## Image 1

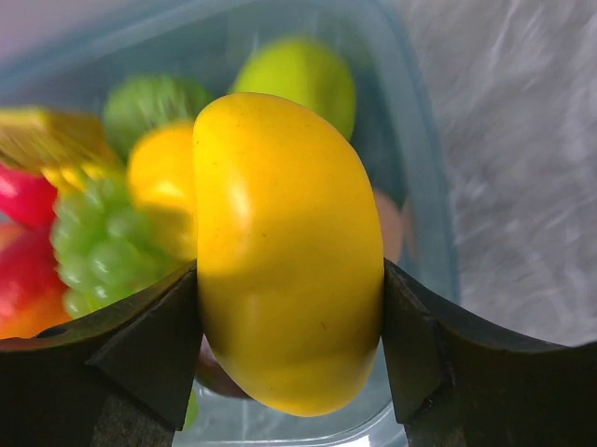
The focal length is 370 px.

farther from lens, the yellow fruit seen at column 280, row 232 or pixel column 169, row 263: pixel column 169, row 263
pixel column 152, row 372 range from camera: 8.9 cm
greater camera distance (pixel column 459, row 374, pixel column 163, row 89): pixel column 163, row 89
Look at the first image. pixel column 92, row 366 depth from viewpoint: 6.5 cm
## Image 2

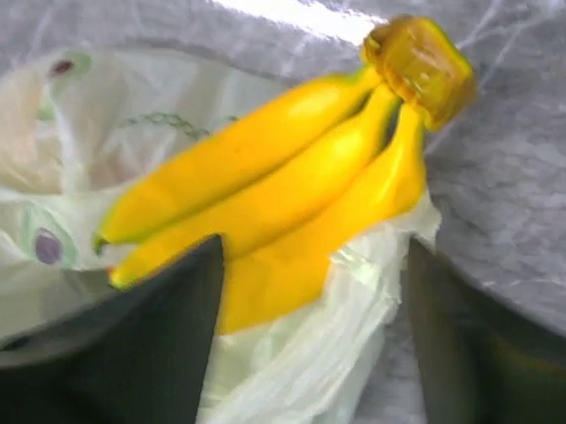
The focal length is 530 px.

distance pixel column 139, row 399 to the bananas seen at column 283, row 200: 19.1 cm
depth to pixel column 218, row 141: 28.2 cm
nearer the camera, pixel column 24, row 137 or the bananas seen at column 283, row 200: the bananas seen at column 283, row 200
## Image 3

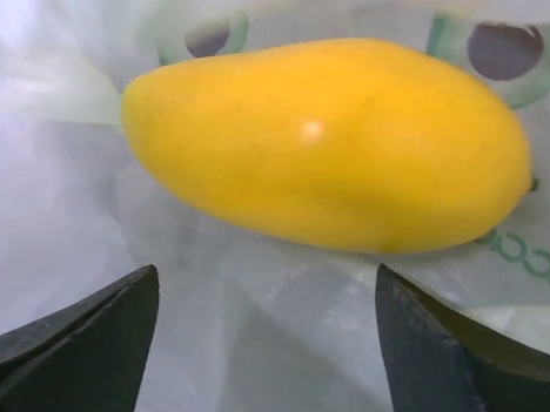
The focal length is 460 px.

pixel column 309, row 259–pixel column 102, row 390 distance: 9.5 cm
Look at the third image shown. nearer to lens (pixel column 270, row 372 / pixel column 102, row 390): pixel column 102, row 390
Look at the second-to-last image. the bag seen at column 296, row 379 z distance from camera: 26.6 cm
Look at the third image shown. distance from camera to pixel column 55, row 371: 8.3 cm
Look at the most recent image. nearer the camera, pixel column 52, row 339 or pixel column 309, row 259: pixel column 52, row 339
